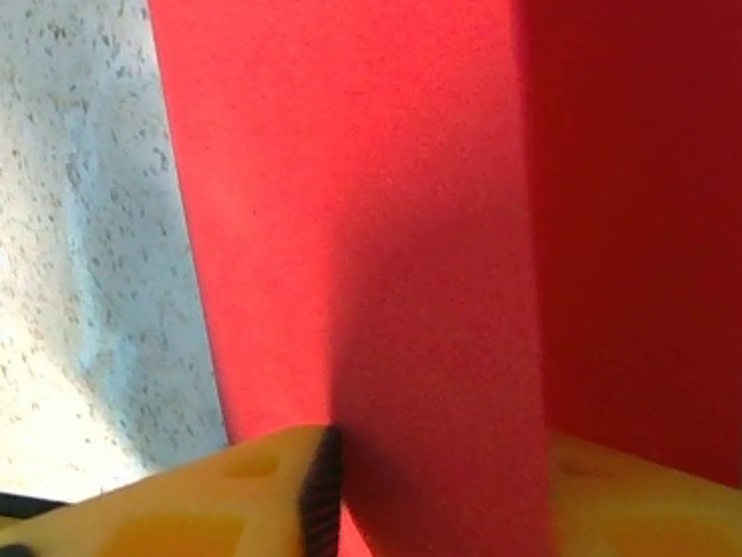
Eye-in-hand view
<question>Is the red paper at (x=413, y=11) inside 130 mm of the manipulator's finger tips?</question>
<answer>yes</answer>
